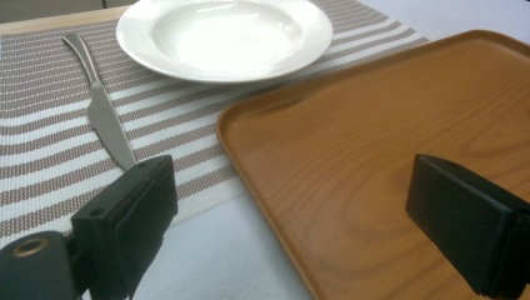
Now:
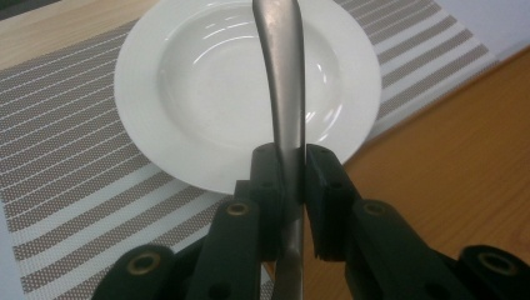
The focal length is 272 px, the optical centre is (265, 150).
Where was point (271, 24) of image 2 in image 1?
out of view
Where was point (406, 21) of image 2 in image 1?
[360, 20]
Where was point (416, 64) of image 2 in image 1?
[368, 41]
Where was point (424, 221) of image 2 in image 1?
[378, 131]
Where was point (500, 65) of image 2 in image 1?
[438, 42]
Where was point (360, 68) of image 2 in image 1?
[316, 26]
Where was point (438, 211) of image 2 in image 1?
[391, 125]
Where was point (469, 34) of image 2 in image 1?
[412, 29]
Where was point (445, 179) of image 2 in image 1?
[397, 105]
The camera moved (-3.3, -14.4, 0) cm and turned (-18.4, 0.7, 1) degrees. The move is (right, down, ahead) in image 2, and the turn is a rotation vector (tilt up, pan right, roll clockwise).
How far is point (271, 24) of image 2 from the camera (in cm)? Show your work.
Same point in image 1: out of view, so can't triangulate
Depth by eye ≈ 9.5 cm
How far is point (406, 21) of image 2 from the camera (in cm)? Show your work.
Same point in image 1: (360, 20)
Lens distortion: small
Corrected for the turn = (360, 20) rotated by (18.4, -0.7, -1) degrees = (376, -113)
Parallax in y = -113 - 21 = -134 px
Pixels from centre = -113 - 150 = -263 px
Depth = (focal length * move down - pixels from centre * move ahead) / parallax = (272 * (-14.4) - (-263) * 0) / (-134) = (-3916.8 - 0) / (-134) = -3916.8 / (-134) = 29.2 cm
